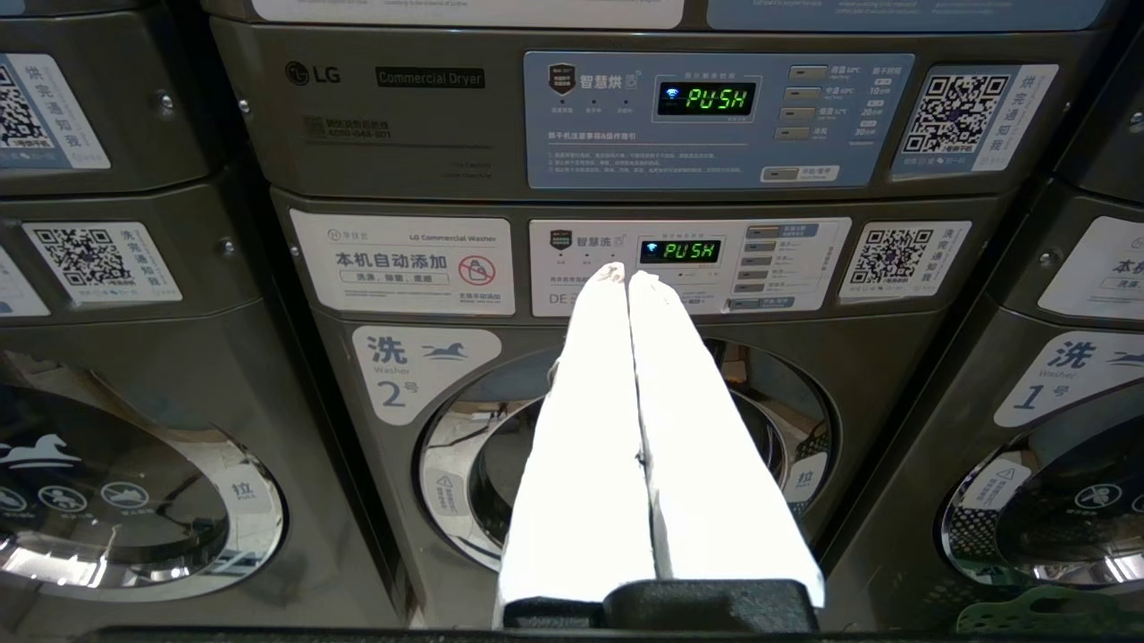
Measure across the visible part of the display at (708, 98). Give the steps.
Real span ~ 7.0 cm
Edge pixels: (659, 98), (753, 98)
Span in pixels = 753 - 659 = 94 px
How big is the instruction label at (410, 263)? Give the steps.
Real span ~ 18.4 cm
Edge pixels: (305, 259), (512, 268)
Span in pixels = sqrt((512 - 305)**2 + (268 - 259)**2) = 207 px
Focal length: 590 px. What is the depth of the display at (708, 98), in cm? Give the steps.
Distance from the camera = focal length * real span / span in pixels = 590 * 7.0 / 94 = 43.9 cm
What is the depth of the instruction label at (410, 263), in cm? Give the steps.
Distance from the camera = focal length * real span / span in pixels = 590 * 18.4 / 207 = 52.4 cm
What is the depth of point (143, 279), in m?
0.529
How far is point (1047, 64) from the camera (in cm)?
42.7
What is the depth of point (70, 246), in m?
0.502
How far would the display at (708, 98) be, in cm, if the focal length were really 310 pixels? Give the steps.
Distance from the camera = focal length * real span / span in pixels = 310 * 7.0 / 94 = 23.1 cm
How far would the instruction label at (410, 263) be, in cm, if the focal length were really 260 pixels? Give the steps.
Distance from the camera = focal length * real span / span in pixels = 260 * 18.4 / 207 = 23.1 cm
